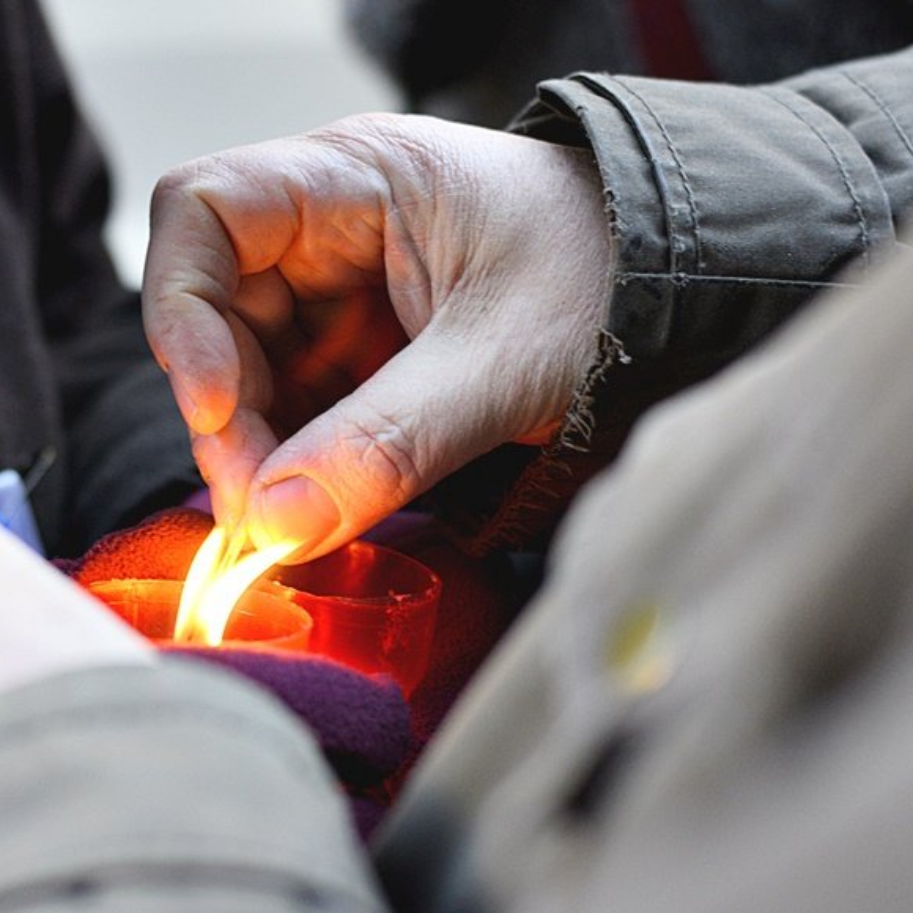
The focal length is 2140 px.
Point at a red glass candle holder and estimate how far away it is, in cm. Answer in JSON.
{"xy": [241, 627], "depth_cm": 45.8}
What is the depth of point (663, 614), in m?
0.315
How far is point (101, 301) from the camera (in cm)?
74.1
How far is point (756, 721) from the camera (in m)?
0.301
